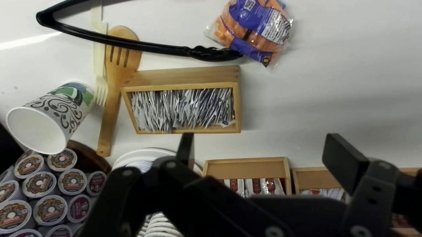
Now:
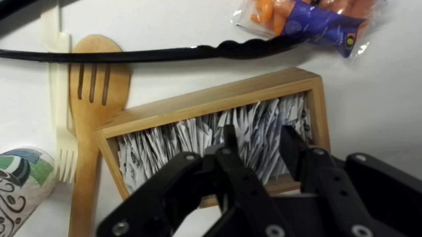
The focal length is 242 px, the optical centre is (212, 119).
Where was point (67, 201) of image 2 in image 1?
[99, 115]
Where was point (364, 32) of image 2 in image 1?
[277, 55]
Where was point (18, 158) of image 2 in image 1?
[75, 89]
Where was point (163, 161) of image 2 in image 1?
[154, 109]
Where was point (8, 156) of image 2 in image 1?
[70, 87]
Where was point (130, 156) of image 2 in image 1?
[137, 102]
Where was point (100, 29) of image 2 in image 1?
[125, 23]
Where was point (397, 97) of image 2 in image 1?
[296, 93]
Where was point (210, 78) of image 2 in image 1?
[188, 62]
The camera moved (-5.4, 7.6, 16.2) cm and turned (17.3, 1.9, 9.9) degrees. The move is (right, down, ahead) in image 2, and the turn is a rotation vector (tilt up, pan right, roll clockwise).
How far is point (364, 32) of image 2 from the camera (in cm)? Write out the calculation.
Match in image 1: (277, 55)
Lens distortion: small
Without the rotation = (277, 55) rotated by (-17.3, -1.9, -9.9) degrees = (261, 120)
Shift in x = 261 - 364 = -103 px
Pixels from centre = 261 - 212 = 49 px
Depth = (focal length * move right - pixels from centre * move ahead) / shift = (242 * (-5.4) - 49 * 16.2) / (-103) = (-1306.8 - 793.8) / (-103) = -2100.6 / (-103) = 20.4 cm
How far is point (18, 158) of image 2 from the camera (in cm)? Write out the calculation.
Match in image 1: (75, 89)
Lens distortion: small
Without the rotation = (75, 89) rotated by (-17.3, -1.9, -9.9) degrees = (64, 189)
Shift in x = 64 - 18 = 46 px
Pixels from centre = 64 - 212 = -148 px
Depth = (focal length * move right - pixels from centre * move ahead) / shift = (242 * (-5.4) - (-148) * 16.2) / 46 = (-1306.8 - (-2397.6)) / 46 = 1090.8 / 46 = 23.7 cm
